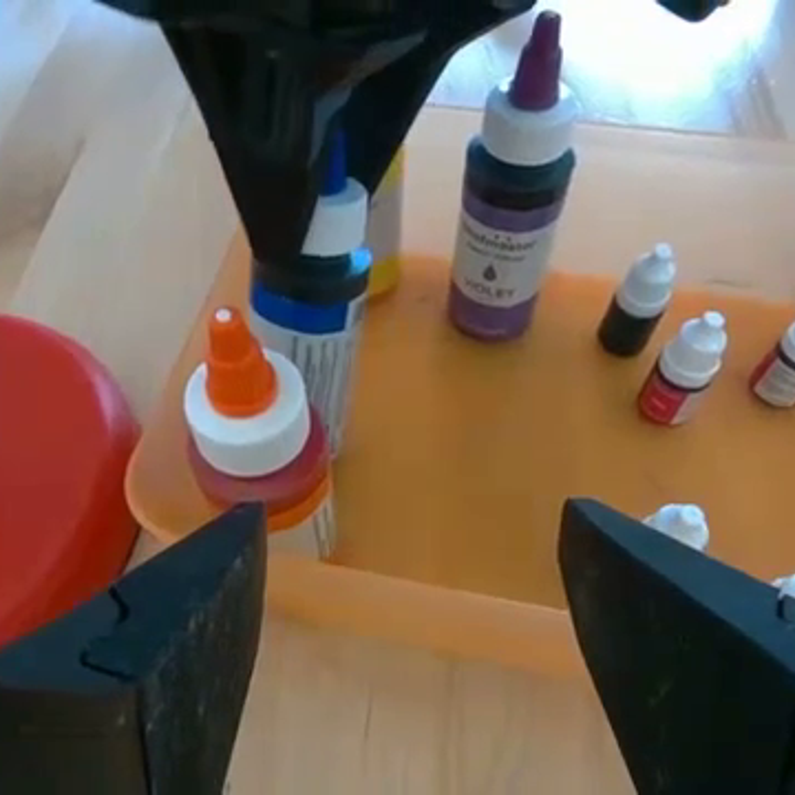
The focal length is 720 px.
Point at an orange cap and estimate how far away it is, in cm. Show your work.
Location: (239, 367)
Edges: (206, 362), (268, 362)
Span in the image = 268 - 206 = 62 px
Physical span ~ 1.3 cm
Distance = focal length * physical span / span in the image = 720 * 1.3 / 62 = 15.1 cm
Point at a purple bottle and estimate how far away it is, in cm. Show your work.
Location: (520, 173)
Edges: (466, 161), (566, 189)
Span in the image = sqrt((566 - 466)**2 + (189 - 161)**2) = 104 px
Physical span ~ 3.3 cm
Distance = focal length * physical span / span in the image = 720 * 3.3 / 104 = 22.8 cm
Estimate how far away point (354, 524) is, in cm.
24.4
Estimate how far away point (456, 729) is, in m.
0.206
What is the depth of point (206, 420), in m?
0.156
